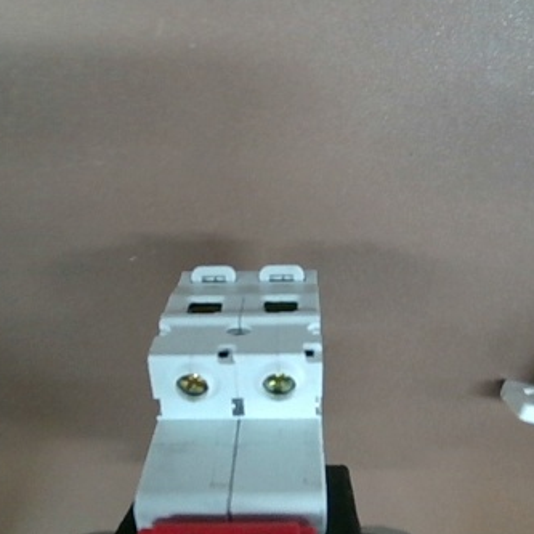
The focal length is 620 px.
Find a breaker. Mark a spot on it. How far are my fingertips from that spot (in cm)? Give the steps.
Where the fingertips would meet: pixel (246, 499), depth ~ 16.4 cm
Breaker: pixel (231, 488), depth ~ 11.7 cm
Ahead = object depth - fingertip depth = 11.7 - 16.4 = -4.7 cm
Right of the fingertips ~ 0.0 cm
Down from the fingertips ~ -1.9 cm
Distance = sqrt(ahead**2 + right**2 + down**2) = sqrt((-4.7)**2 + 0.0**2 + (-1.9)**2) = 5.1 cm
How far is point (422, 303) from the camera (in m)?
0.210
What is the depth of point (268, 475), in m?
0.120
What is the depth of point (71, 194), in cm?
19.7
